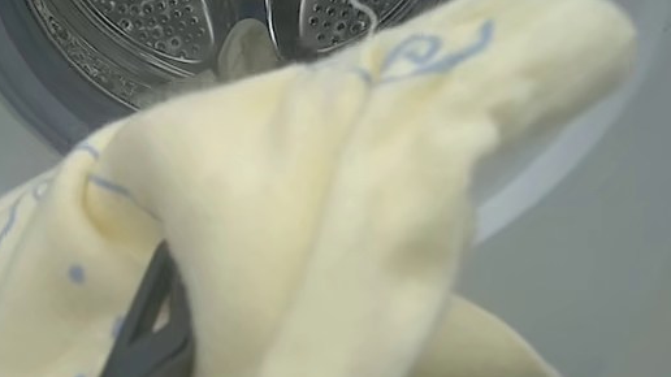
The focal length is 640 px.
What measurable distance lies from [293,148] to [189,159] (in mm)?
15

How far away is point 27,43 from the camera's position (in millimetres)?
360

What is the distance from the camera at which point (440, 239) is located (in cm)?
7.3

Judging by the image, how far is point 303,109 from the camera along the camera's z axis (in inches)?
3.31

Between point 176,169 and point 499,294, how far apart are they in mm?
407

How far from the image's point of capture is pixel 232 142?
0.085 meters

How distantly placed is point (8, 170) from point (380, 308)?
0.397 m

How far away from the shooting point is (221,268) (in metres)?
0.078

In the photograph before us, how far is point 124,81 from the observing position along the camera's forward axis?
431mm

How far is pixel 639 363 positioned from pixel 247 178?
790 mm

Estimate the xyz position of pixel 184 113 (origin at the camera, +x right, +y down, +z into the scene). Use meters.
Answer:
(-0.022, -0.011, 0.090)

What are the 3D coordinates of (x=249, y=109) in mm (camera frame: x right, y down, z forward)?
(-12, -11, 89)

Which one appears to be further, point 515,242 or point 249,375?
point 515,242

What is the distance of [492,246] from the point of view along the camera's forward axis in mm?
437

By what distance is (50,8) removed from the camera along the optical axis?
1.254 ft

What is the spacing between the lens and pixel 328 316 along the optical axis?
69mm

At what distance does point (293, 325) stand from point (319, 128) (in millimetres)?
26

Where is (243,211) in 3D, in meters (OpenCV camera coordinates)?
(-0.012, 0.003, 0.079)
